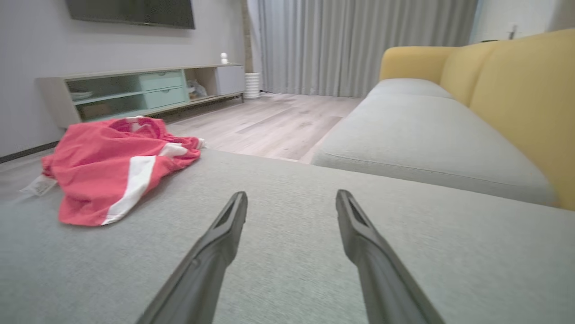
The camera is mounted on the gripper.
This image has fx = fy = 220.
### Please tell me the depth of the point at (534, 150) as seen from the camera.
Approx. 23.3 inches

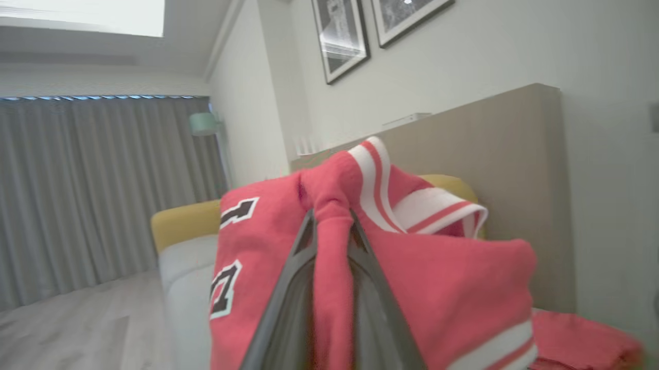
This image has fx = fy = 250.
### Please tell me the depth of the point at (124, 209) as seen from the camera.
Approx. 109.6 inches

